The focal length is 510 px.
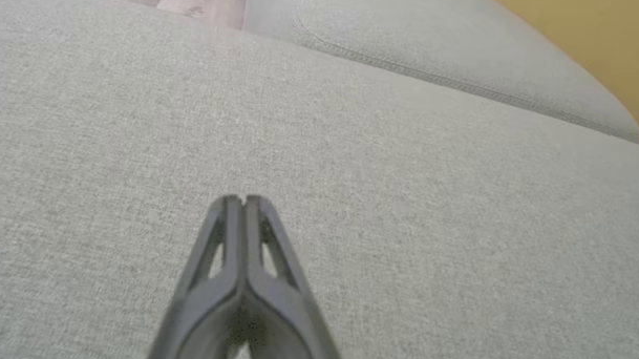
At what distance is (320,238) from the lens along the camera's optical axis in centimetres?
24.1

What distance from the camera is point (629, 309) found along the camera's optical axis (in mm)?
282

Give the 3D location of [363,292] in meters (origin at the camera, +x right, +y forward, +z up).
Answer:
(0.018, 0.226, -0.049)

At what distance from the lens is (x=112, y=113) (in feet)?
0.867

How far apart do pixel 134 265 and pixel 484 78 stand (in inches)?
23.99

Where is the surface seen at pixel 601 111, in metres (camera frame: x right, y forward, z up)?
(0.388, 0.767, 0.094)

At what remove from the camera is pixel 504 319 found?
0.800ft

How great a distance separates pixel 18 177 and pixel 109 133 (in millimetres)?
54

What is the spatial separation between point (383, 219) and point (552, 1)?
1.077 meters

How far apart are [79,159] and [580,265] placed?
0.269m

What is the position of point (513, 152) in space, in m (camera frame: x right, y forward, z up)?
(0.138, 0.393, 0.019)

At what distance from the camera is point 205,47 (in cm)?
38.4

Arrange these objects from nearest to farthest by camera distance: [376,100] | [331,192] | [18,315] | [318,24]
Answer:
[18,315]
[331,192]
[376,100]
[318,24]

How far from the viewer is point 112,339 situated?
0.555 ft

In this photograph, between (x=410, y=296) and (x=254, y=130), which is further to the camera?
(x=254, y=130)

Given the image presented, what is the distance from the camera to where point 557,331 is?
251 mm

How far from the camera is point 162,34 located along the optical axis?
38.2 centimetres

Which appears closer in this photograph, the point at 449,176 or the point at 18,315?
the point at 18,315

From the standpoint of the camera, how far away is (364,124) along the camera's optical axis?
0.350 m

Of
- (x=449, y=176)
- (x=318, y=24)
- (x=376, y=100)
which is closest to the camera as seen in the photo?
(x=449, y=176)

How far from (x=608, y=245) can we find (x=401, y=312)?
169 millimetres

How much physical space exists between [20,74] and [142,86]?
0.069 meters

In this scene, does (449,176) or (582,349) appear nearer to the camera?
(582,349)
